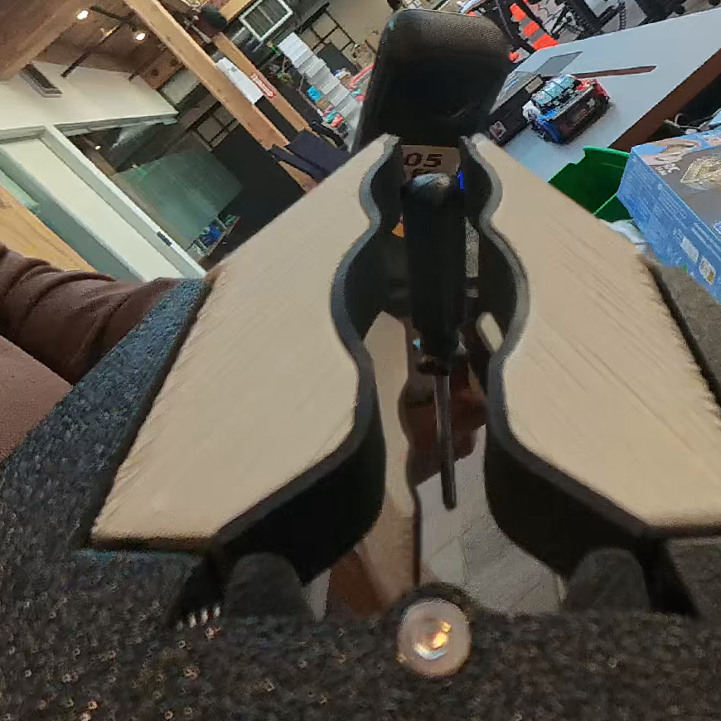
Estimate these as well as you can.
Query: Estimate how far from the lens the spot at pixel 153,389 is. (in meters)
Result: 0.084 meters
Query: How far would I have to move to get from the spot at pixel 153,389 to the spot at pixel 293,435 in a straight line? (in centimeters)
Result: 1.9 centimeters
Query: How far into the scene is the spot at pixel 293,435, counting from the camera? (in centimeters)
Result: 7.7 centimeters
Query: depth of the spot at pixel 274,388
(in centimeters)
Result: 8.2 centimeters
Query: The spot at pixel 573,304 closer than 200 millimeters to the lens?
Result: yes
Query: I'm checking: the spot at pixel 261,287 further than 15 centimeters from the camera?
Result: no
